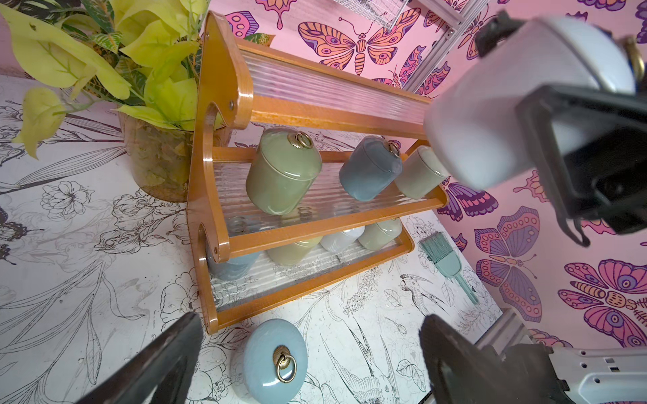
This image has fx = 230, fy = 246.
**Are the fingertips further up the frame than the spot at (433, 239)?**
no

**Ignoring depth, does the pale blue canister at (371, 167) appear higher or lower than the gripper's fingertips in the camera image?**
higher

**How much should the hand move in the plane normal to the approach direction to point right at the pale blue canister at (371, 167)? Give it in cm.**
8.5cm to the right, 2.3cm down

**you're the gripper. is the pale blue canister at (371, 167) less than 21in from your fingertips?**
yes

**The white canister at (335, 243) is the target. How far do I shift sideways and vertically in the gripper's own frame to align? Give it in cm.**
4.5cm to the right, 18.4cm down

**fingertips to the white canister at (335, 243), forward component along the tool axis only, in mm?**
293mm

